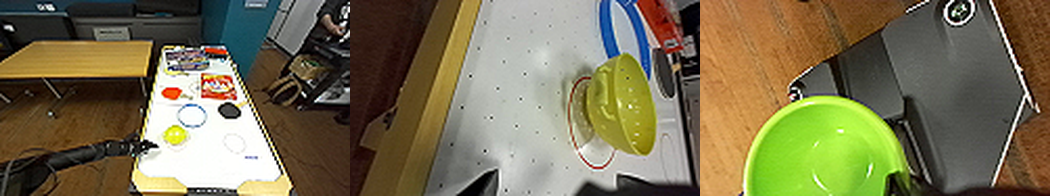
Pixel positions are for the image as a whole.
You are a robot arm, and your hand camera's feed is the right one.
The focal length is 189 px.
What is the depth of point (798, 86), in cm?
63.0
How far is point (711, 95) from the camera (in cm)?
149.5
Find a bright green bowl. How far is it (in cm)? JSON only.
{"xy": [825, 149], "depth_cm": 16.1}
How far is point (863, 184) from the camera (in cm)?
15.1
